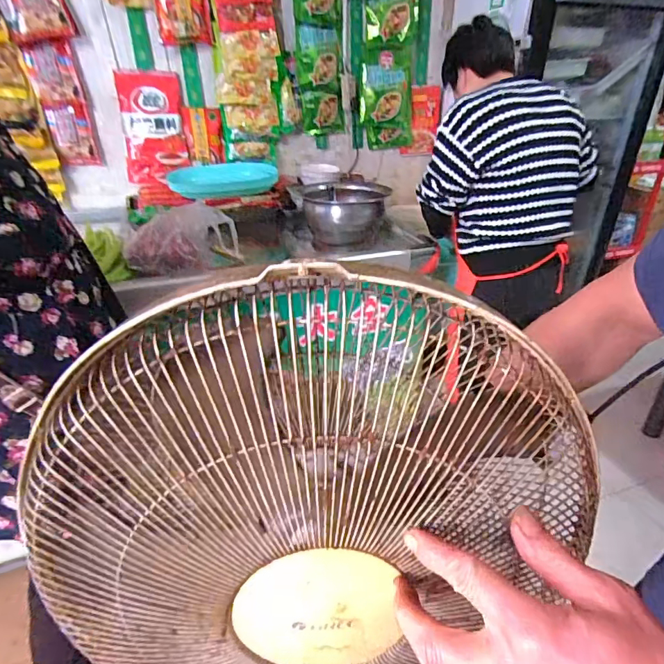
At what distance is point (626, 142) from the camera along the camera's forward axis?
1.635 metres

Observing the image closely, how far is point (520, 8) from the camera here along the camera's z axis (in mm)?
1299

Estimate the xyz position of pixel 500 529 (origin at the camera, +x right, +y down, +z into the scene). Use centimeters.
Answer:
(12.1, 14.2, 32.0)

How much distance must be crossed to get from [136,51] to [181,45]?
0.137 metres

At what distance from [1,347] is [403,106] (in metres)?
1.563

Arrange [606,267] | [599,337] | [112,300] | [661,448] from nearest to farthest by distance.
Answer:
[599,337] → [112,300] → [661,448] → [606,267]

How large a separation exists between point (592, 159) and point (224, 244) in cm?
103.3

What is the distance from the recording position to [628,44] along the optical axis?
142.2 cm

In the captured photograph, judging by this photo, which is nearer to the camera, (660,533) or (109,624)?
(109,624)

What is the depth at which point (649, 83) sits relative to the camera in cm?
153.1

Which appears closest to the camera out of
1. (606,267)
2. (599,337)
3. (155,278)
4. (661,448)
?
(599,337)

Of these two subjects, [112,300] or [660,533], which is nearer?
[112,300]

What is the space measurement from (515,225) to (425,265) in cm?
27.6

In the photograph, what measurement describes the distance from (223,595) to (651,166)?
2.293 m

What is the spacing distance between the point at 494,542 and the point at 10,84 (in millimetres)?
1691

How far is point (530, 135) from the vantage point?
1.122m

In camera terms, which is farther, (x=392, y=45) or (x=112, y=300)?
(x=392, y=45)

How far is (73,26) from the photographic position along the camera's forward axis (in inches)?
54.27

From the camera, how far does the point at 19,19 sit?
1.307m

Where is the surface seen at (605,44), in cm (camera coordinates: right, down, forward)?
(84.5, -88.7, 140.9)

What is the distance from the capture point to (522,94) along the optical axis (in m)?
1.138

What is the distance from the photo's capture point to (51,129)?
1.465 m

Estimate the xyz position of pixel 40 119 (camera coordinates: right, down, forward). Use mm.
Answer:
(-860, -630, 1438)
